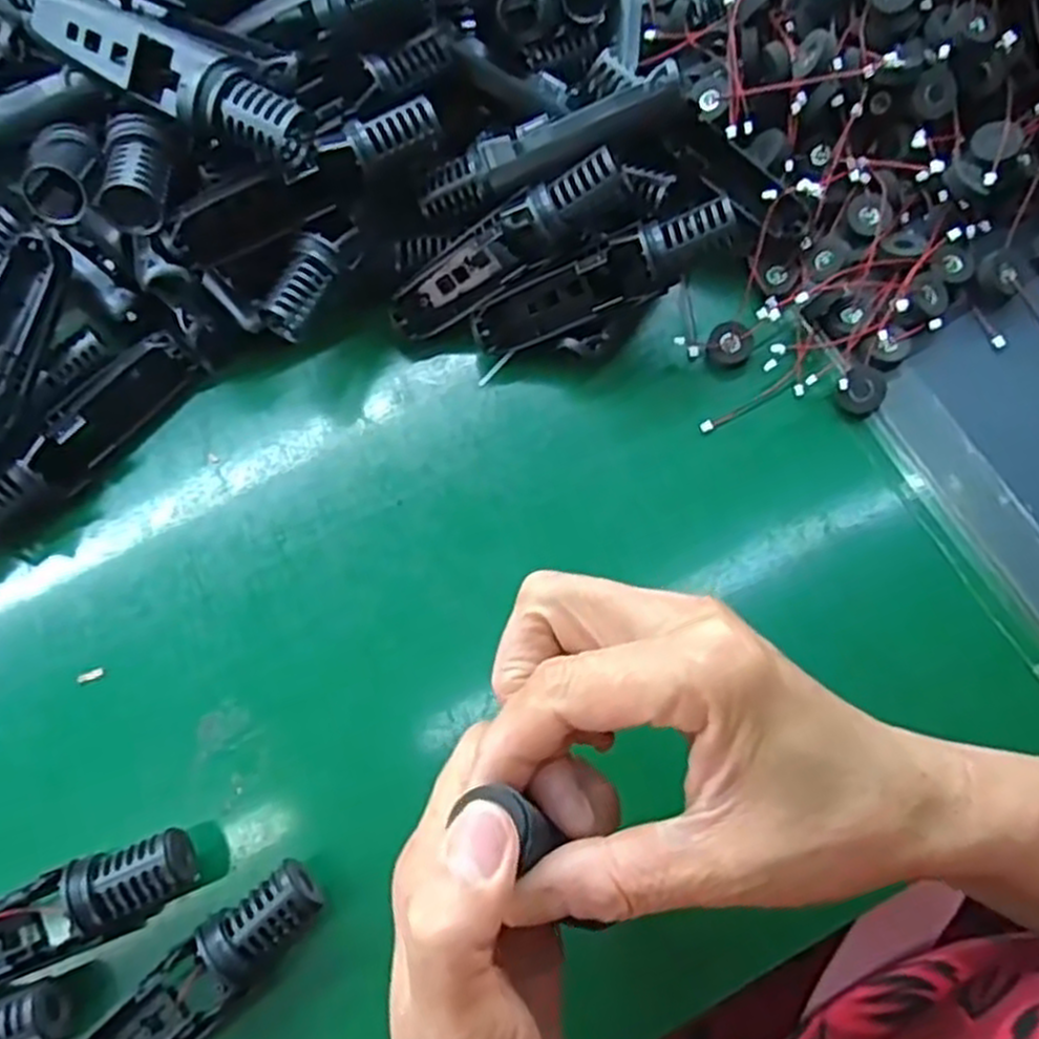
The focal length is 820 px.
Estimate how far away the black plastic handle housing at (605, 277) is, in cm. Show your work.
Edges: (479, 345), (736, 221)
True size ~ 12.6 cm
Size in pixels = sqrt((736 - 479)**2 + (345 - 221)**2) = 285 px
Distance = focal length * true size / size in pixels = 820 * 12.6 / 285 = 36.3 cm
